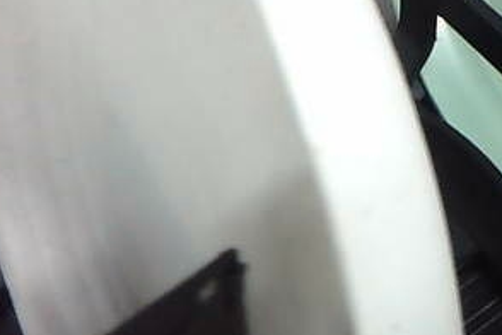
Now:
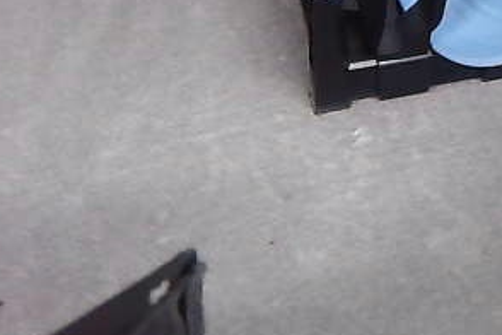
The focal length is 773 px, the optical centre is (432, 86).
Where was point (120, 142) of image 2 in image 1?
out of view
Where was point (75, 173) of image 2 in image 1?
out of view
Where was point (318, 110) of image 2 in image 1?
out of view
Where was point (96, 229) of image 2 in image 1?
out of view
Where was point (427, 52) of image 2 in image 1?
out of view
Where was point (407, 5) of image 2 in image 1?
out of view
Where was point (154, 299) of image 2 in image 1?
on the gripper
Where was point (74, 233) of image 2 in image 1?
out of view
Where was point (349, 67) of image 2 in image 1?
out of view
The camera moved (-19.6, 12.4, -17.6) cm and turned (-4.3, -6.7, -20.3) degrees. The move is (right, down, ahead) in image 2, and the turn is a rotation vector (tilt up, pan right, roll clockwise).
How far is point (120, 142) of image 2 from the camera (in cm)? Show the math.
Match in image 1: out of view, so can't triangulate
Estimated depth: about 33.0 cm
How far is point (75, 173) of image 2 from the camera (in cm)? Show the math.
Match in image 1: out of view, so can't triangulate
Estimated depth: about 32.0 cm
